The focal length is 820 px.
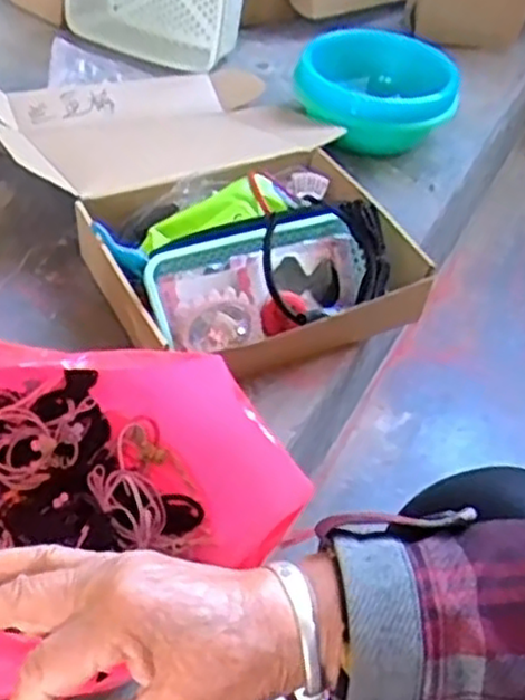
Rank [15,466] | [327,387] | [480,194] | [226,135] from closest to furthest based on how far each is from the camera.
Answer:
[15,466] < [327,387] < [226,135] < [480,194]

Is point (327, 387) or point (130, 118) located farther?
point (130, 118)

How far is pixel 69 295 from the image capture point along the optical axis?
0.969 metres

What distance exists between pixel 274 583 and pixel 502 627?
9.2cm

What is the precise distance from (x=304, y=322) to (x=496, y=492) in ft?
1.375

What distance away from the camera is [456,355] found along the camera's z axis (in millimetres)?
1239

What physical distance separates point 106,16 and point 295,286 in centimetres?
86.4

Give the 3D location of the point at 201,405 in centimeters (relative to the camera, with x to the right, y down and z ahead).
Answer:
(-4.4, 4.0, 59.0)

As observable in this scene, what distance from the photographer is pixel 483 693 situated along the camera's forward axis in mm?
326

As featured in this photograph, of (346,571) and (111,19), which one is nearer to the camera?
(346,571)

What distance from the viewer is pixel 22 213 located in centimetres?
106.8

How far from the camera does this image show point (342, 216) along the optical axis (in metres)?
0.917

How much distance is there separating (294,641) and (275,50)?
1.319 m

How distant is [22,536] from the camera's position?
0.613 m

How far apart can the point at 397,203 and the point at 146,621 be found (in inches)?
38.57

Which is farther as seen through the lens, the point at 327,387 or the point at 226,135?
the point at 226,135

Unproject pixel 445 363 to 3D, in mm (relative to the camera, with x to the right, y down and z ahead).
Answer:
(269, 20, 1227)

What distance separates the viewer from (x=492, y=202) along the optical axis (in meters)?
1.446

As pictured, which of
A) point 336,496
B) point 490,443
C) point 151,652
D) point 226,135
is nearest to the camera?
point 151,652

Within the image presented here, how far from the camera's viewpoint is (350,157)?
1.218m

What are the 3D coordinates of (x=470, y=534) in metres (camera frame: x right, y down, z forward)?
(0.089, 0.079, 0.354)

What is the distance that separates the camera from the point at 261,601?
31.8 cm

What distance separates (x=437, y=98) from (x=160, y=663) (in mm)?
1081
